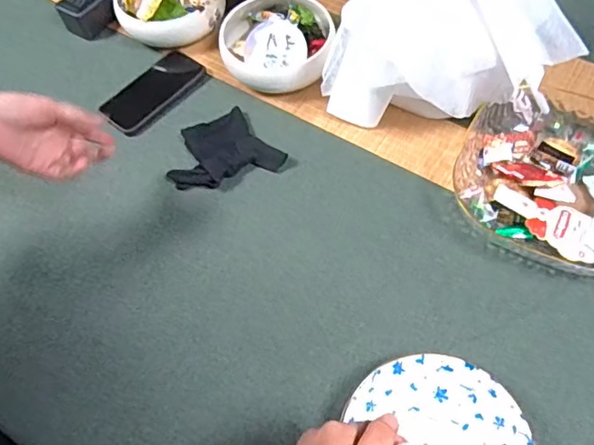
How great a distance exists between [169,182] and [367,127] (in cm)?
26.6

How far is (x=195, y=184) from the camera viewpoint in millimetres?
710

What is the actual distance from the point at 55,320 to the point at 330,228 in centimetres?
32.3

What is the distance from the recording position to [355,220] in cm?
67.8

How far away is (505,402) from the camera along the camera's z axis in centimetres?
52.7

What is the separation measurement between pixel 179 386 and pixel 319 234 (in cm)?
22.8

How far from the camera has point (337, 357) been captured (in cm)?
59.4

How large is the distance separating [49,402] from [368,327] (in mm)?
332

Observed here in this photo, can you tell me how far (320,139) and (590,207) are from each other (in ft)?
1.129

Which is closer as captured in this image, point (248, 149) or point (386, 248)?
point (386, 248)

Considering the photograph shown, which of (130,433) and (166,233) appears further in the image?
(166,233)

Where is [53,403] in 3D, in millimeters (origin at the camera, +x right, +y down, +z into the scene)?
(-242, 182, 590)

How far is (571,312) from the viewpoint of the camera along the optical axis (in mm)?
592

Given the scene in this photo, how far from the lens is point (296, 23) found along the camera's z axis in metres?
0.778

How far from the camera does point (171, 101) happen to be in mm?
792

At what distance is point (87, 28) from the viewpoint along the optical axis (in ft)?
2.836

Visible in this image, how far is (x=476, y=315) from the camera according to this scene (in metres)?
0.599

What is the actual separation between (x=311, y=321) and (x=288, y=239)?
0.349 feet

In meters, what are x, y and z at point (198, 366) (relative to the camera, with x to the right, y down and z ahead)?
(-0.102, 0.151, 0.607)

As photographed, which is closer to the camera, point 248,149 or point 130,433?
point 130,433

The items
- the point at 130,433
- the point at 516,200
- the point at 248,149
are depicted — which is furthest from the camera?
the point at 248,149

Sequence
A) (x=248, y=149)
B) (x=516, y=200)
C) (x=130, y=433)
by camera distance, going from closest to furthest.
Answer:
(x=130, y=433)
(x=516, y=200)
(x=248, y=149)

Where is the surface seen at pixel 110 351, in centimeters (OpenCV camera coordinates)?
(-19.8, 13.7, 62.3)
